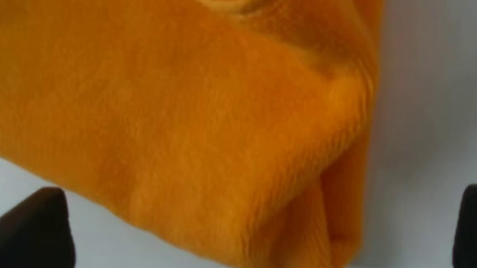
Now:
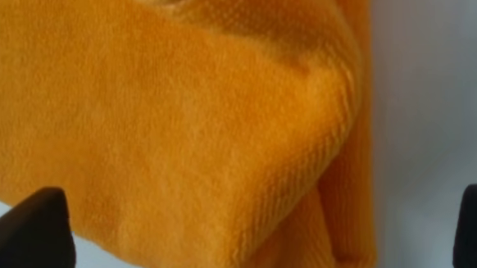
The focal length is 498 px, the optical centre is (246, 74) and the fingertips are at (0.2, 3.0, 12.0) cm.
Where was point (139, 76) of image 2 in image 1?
[171, 62]
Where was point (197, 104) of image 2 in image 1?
[225, 92]
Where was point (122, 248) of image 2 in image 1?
[133, 213]
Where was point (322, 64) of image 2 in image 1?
[349, 73]
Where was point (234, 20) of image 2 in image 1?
[292, 33]
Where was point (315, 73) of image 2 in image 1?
[339, 79]
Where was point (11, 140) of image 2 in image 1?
[31, 105]
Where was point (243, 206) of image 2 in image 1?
[263, 183]
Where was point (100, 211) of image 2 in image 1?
[115, 179]
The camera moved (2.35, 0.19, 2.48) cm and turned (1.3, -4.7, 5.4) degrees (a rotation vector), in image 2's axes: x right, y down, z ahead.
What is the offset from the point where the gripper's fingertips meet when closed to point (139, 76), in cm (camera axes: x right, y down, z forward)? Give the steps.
Same point in image 1: (171, 62)
Lens distortion: small
Corrected for the turn = (171, 62) rotated by (-1.3, 4.7, -5.4) degrees = (212, 78)
Parallax in x = 212 - 139 = 73 px
Pixels from centre = 212 - 246 = -34 px
Depth = (focal length × move right - pixels from centre × move ahead) / parallax = (498 × 2.35 - (-34) × 2.48) / 73 = (1170.3 - (-84.32)) / 73 = 1254.62 / 73 = 17.2 cm
Right of the camera = (x - centre x) × depth / focal length = (139 - 246) × 17.2 / 498 = -3.7 cm
Down from the camera = (y - centre y) × depth / focal length = (76 - 74) × 17.2 / 498 = 0.1 cm
Offset = (right, down, depth) - fingertips = (-3.7, 0.1, 17.2) - (0.2, 3.0, 12.0) = (-3.9, -2.9, 5.2) cm
Between the fingers? no
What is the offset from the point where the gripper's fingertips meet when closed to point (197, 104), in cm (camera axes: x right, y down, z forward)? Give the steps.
Same point in image 1: (225, 92)
Lens distortion: small
Corrected for the turn = (225, 92) rotated by (-1.3, 4.7, -5.4) degrees = (268, 103)
Parallax in x = 268 - 197 = 71 px
Pixels from centre = 268 - 246 = 22 px
Depth = (focal length × move right - pixels from centre × move ahead) / parallax = (498 × 2.35 - 22 × 2.48) / 71 = (1170.3 - 54.56) / 71 = 1115.74 / 71 = 15.7 cm
Right of the camera = (x - centre x) × depth / focal length = (197 - 246) × 15.7 / 498 = -1.5 cm
Down from the camera = (y - centre y) × depth / focal length = (104 - 74) × 15.7 / 498 = 0.9 cm
Offset = (right, down, depth) - fingertips = (-1.5, 0.9, 15.7) - (0.2, 3.0, 12.0) = (-1.7, -2.1, 3.7) cm
Between the fingers? no
